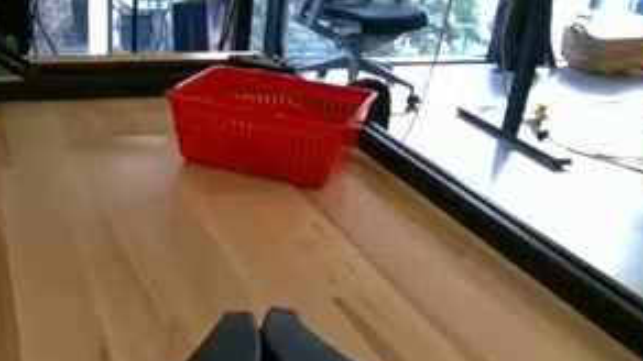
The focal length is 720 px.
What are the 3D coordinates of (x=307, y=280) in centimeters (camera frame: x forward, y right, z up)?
(43.9, -1.0, -6.1)

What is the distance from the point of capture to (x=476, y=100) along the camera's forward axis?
3.873m

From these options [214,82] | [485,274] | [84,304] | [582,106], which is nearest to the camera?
[84,304]

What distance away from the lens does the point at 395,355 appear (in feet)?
1.255

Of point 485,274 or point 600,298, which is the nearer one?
point 600,298

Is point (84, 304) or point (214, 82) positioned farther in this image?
point (214, 82)

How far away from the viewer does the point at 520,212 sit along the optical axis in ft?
9.025

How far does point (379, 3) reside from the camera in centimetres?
370.7

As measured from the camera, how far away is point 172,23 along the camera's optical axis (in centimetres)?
337.9

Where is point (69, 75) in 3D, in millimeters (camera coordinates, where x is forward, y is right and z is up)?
(730, -267, 112)

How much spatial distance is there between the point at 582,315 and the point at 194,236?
240mm

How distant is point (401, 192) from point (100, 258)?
0.848ft

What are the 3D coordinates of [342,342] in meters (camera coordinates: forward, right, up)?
(0.385, 0.010, -0.087)

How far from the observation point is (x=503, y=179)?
3.035 meters

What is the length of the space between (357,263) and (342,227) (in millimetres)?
50

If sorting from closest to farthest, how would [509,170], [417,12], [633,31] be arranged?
[509,170]
[417,12]
[633,31]

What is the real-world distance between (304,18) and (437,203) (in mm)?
3180

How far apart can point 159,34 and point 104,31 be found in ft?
0.861

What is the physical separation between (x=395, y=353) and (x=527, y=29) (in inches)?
129.89

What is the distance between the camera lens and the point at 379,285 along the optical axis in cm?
44.6

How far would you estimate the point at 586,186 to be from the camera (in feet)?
10.094

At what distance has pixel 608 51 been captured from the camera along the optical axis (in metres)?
4.458

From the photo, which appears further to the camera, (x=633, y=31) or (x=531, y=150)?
(x=633, y=31)
